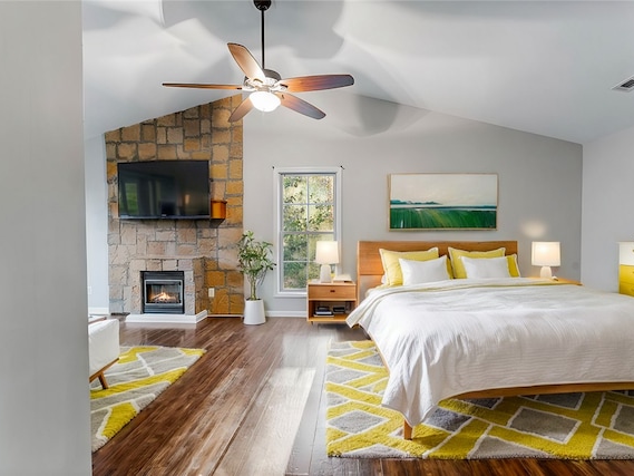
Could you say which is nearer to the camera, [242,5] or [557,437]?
[557,437]

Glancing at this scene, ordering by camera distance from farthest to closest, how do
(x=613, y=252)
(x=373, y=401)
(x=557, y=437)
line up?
1. (x=613, y=252)
2. (x=373, y=401)
3. (x=557, y=437)

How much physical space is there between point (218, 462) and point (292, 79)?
261cm

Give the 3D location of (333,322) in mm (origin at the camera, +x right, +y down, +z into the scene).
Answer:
(216, 1095, 5023)

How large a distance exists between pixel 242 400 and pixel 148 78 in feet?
11.9

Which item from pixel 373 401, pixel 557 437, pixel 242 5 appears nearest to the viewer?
pixel 557 437

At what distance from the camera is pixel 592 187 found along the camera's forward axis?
5104 mm

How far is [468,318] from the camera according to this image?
2497 millimetres

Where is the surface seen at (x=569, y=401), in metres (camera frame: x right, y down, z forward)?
(1.75, 1.13, 2.68)

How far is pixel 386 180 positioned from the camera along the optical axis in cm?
532

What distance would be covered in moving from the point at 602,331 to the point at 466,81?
291 centimetres

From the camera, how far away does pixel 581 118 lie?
4.49 m

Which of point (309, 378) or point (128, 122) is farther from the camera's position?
point (128, 122)

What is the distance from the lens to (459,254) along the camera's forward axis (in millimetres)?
4857

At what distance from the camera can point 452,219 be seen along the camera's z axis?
5259 millimetres

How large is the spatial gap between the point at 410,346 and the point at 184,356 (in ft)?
7.82

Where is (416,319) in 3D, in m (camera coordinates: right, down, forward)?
(0.65, 0.54, 2.56)

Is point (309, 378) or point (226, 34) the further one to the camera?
point (226, 34)

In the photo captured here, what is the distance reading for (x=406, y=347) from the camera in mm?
2298

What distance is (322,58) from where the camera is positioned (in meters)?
4.27

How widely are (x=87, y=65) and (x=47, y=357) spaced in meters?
4.06

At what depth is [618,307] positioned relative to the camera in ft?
8.70

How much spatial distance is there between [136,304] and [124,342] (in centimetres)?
108
